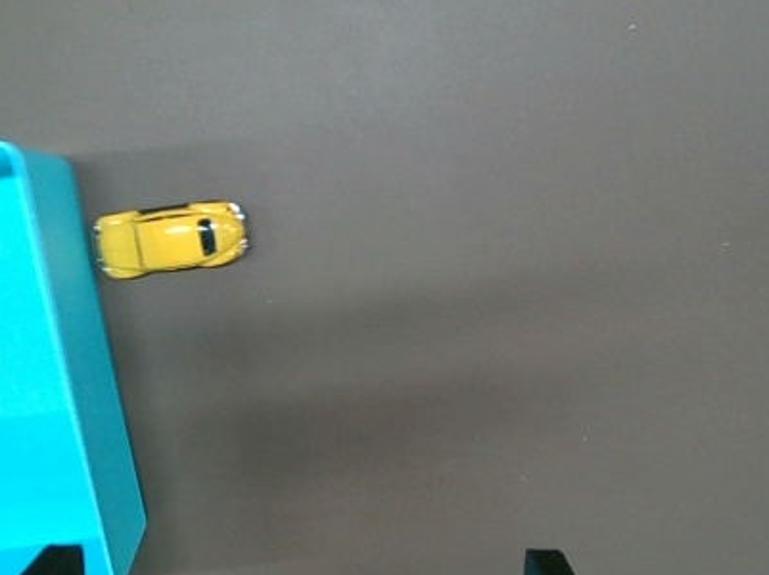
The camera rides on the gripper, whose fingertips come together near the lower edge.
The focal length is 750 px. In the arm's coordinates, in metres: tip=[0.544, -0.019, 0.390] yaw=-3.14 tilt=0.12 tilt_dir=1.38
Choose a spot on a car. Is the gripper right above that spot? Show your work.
Car: pixel (202, 234)
Where the gripper would land: (352, 260)
Offset right in the image ≈ -0.101 m
Offset up in the image ≈ 0.024 m
Image right, in the arm's axes = (cos(yaw), sin(yaw)) = (cos(-3.14), sin(-3.14)) = (-1.000, -0.002)
Image up, in the arm's axes = (-sin(yaw), cos(yaw)) = (0.002, -1.000)
Move = offset right × image right + offset up × image up = -0.101 × (-1.000, -0.002) + 0.024 × (0.002, -1.000) = (0.101, -0.024) m
New position = tip + move = (0.544, -0.019) + (0.101, -0.024) = (0.645, -0.043) m
Length of the move = √(0.101² + (-0.024)²) = 0.104 m
Lined up (within 0.02 m)? 0.104 ≥ 0.02, so no
